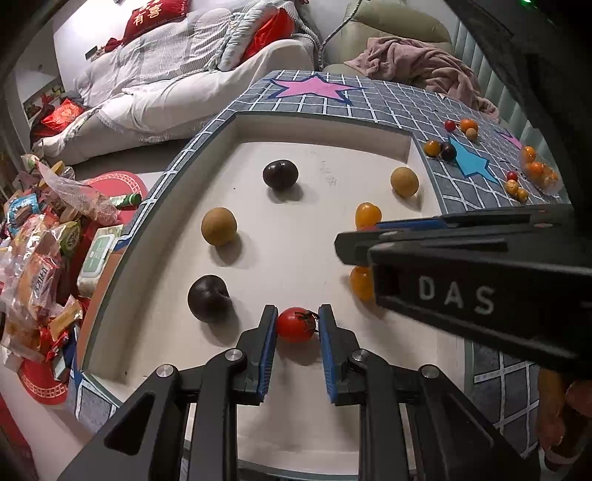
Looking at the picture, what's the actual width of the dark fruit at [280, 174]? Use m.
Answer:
Approximately 0.029 m
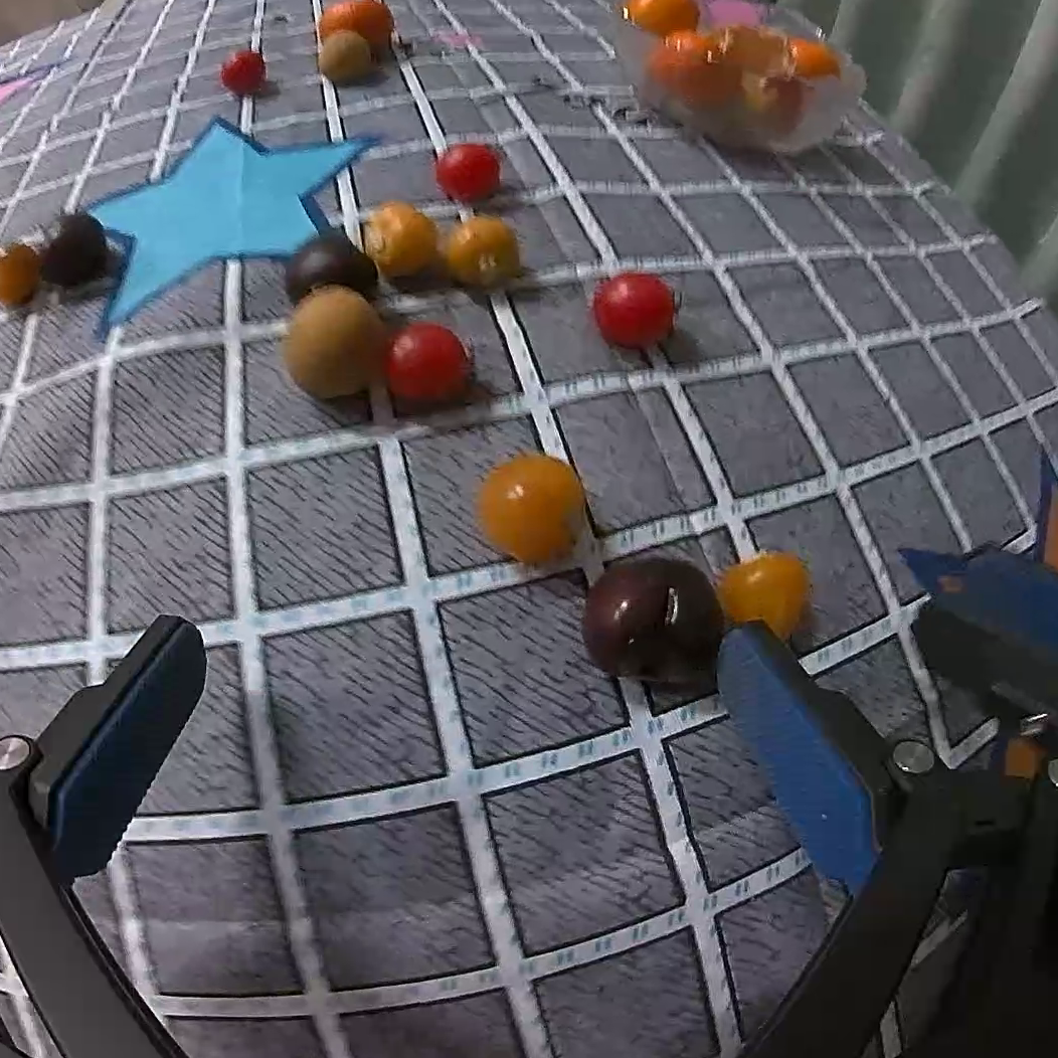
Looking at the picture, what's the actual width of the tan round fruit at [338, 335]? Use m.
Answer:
Approximately 0.025 m
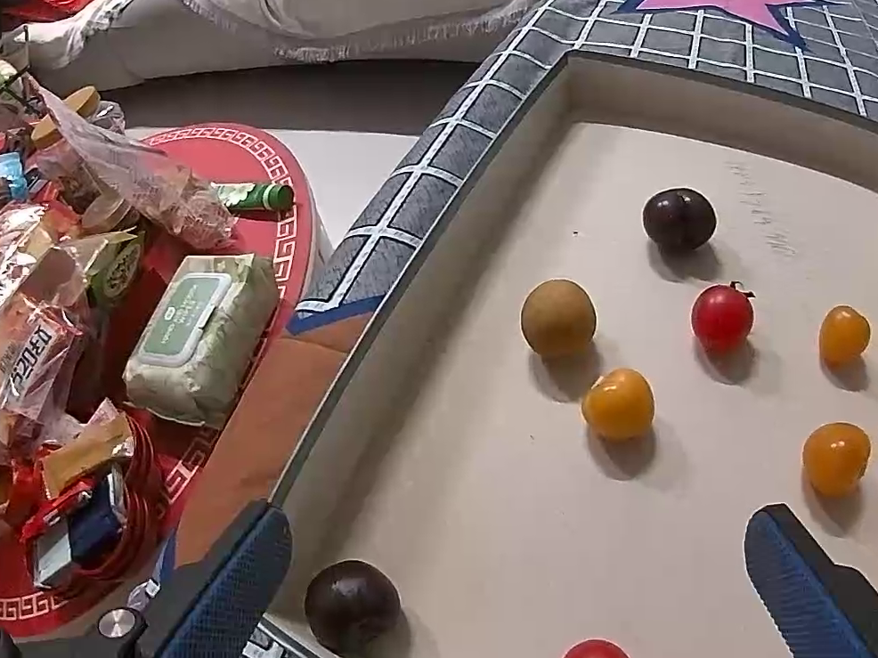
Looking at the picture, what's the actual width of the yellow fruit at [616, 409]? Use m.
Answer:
Approximately 0.022 m
